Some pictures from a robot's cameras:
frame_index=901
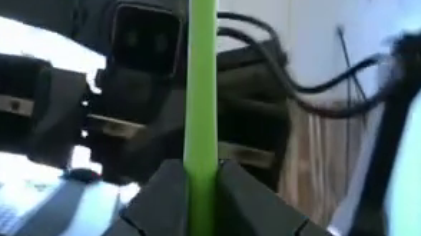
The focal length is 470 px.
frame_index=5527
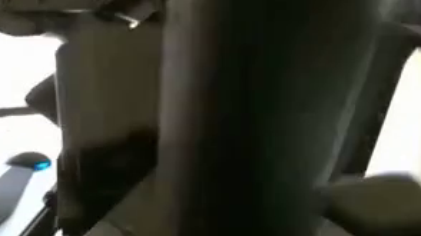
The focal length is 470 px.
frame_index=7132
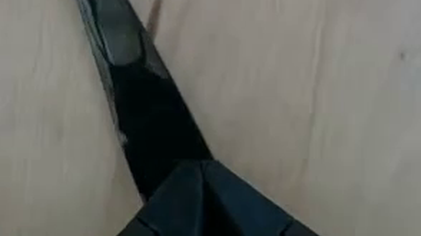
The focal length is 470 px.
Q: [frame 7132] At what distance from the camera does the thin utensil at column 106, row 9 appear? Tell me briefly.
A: 3.6 inches.
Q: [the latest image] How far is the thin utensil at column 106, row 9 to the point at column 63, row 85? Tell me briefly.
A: About 0.7 inches apart.
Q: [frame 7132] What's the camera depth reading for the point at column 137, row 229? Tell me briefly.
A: 2.8 inches from the camera.
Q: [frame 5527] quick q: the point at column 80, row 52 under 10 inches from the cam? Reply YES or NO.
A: YES
